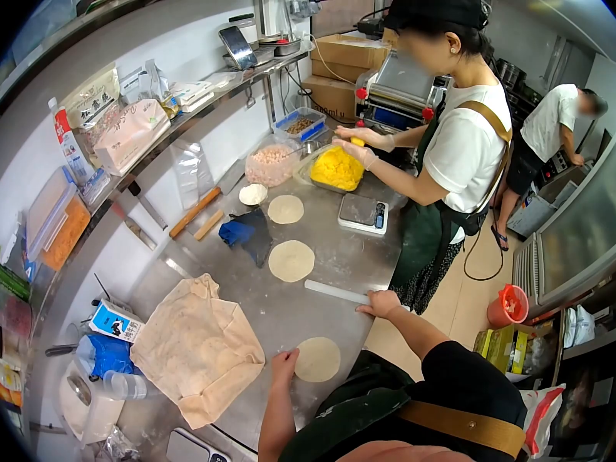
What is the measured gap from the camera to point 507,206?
146.2 centimetres

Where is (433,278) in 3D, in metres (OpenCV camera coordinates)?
(0.503, 0.190, 0.845)

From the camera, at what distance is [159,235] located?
0.767 m

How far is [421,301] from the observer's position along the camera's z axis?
1.045 m

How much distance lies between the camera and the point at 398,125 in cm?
96.9

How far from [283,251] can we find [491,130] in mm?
684

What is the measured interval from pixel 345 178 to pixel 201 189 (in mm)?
578

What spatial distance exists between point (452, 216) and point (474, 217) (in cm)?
11.2

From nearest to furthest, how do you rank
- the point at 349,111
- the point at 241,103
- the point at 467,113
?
the point at 467,113, the point at 241,103, the point at 349,111

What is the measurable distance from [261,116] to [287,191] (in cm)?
42.3

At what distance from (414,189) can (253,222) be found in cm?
53.7

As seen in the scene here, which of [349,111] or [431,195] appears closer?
[431,195]

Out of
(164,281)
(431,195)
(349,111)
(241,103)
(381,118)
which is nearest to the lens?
(431,195)

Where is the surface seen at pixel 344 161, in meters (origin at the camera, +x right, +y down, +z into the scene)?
(0.153, -0.291, 0.957)

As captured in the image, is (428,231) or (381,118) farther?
(381,118)

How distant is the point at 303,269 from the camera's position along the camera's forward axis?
2.446 feet

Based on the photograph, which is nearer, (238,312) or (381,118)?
(238,312)

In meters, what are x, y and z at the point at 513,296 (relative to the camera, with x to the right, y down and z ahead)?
(1.441, 0.465, 1.150)

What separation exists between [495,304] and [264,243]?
1.510m

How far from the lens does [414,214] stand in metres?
0.700

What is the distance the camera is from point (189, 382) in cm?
53.1

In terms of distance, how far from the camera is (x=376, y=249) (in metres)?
0.777

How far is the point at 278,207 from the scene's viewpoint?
35.04 inches
